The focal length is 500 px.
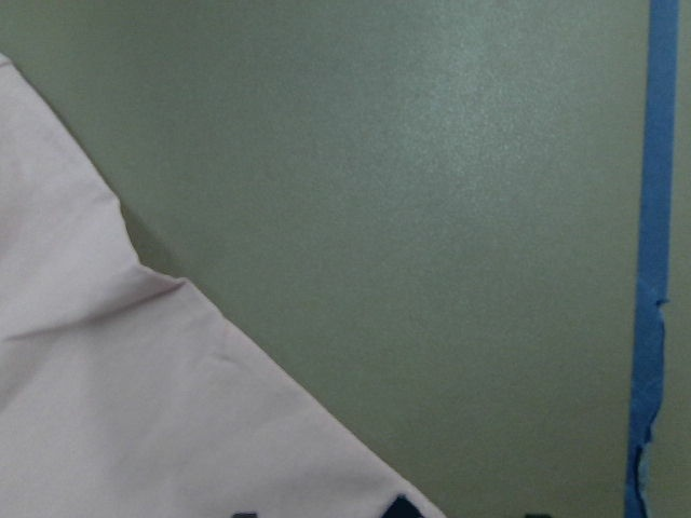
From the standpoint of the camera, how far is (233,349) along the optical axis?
15.5cm

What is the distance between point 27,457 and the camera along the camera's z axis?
0.150 m

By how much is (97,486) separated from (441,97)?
0.536ft

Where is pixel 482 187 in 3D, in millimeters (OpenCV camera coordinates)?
(44, -23, 164)

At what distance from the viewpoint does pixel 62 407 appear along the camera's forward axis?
0.501 feet

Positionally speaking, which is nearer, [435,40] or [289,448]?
[289,448]

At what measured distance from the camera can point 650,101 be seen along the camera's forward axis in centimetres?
16.8

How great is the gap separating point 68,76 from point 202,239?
0.074 m

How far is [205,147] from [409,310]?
0.281 feet

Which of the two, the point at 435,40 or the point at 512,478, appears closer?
the point at 512,478

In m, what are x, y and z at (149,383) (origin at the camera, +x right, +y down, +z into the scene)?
(-0.061, 0.039, 0.154)

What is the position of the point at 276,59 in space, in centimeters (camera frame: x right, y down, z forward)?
(-2.4, -6.7, 17.0)

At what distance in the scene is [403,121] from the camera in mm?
167

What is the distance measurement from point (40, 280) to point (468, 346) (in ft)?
0.447

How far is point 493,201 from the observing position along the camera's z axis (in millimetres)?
163

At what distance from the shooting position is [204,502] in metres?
0.149

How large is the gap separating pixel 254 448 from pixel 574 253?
0.387ft

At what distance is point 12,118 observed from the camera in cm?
16.2

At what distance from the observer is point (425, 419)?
153 millimetres

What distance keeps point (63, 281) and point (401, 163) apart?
11.4cm
